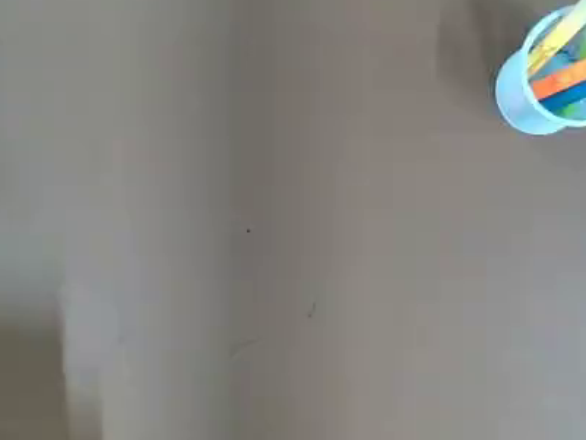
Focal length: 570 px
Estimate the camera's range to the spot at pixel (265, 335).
Measured from the camera, the spot at pixel (265, 335) is 22.0in away.
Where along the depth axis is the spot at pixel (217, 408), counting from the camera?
The spot at pixel (217, 408) has a depth from the camera of 22.4in.
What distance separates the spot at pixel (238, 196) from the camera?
From the viewpoint of this photo, the spot at pixel (238, 196) is 21.9in away.
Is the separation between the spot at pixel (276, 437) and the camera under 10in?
No
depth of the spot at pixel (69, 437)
The distance from the camera to the spot at pixel (69, 437) is 23.2in.
